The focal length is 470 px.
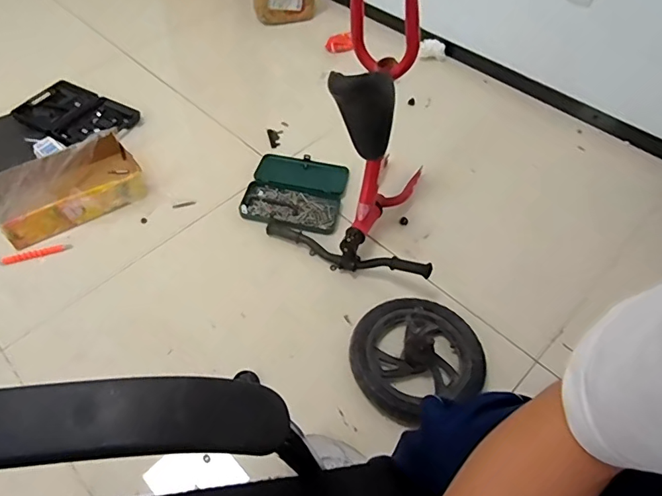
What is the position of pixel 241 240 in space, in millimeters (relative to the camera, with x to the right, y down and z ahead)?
(-223, -19, 1142)

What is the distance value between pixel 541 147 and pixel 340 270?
2.403 ft

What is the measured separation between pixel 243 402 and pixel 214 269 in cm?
83.3

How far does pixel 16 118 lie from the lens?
1.351 metres

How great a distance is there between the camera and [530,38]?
1.470 meters

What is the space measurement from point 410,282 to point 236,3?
1527 mm

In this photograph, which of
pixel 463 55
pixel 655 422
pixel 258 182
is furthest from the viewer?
pixel 463 55

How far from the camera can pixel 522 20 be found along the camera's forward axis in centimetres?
144.5

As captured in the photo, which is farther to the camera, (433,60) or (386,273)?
(433,60)

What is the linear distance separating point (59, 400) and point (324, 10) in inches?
73.34

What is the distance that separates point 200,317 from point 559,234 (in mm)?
954

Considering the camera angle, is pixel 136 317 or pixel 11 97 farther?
pixel 11 97

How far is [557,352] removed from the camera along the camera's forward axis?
103.1cm

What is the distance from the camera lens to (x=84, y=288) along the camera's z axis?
1.066 m

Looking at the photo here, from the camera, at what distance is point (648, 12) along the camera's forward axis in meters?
1.204

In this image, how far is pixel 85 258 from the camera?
110.8cm

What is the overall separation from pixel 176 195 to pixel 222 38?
823 mm

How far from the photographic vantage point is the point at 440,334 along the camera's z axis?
1.010 meters

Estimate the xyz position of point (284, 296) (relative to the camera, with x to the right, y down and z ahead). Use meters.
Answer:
(-0.107, 0.110, 1.056)

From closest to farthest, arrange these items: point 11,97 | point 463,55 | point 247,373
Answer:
point 247,373, point 11,97, point 463,55

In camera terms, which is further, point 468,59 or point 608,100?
point 468,59

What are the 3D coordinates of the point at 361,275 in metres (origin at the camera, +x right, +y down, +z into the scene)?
(0.068, 0.064, 1.101)

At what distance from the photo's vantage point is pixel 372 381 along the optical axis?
0.916 metres
